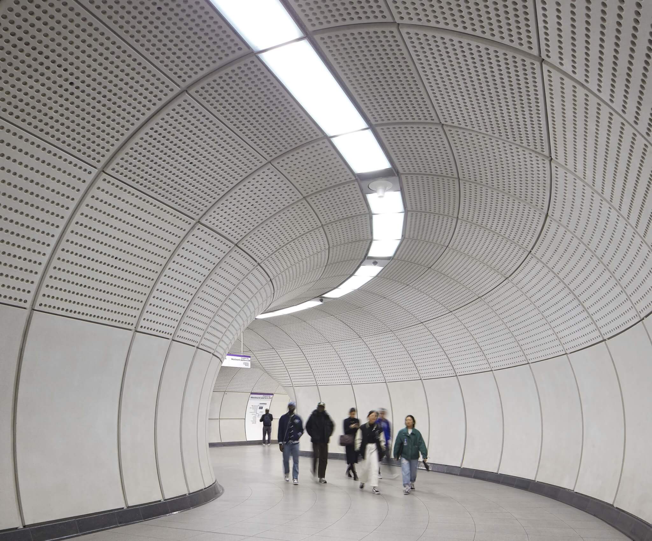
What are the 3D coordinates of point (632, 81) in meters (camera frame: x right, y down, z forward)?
(2.58, -1.60, 4.36)

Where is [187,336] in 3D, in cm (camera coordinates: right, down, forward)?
(-254, 122, 951)

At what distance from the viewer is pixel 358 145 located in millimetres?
7375

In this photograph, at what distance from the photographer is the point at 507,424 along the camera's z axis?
14.6 m

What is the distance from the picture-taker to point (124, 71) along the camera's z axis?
5.17 metres

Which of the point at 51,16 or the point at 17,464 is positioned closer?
the point at 51,16

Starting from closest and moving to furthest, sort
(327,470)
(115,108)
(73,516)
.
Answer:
(115,108), (73,516), (327,470)

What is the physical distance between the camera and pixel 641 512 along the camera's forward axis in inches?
305

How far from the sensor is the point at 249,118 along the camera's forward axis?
21.0 feet

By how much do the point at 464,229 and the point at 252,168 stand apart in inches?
187

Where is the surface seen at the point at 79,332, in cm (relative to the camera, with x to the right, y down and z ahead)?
(-336, 85, 706)

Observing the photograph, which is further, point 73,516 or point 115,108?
point 73,516

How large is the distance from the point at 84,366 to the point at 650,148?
23.7 feet

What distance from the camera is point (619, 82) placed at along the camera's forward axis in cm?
448

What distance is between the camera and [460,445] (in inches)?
652

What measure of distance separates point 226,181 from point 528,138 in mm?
4079

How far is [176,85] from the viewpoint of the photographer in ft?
18.2

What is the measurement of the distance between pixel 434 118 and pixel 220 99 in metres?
2.68

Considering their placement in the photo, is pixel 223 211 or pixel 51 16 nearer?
pixel 51 16

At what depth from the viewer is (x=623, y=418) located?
9.19 metres

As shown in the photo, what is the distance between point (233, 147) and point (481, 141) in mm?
3282

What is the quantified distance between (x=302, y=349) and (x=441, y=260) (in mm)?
11703

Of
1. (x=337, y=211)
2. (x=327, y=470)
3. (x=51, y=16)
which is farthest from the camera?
(x=327, y=470)
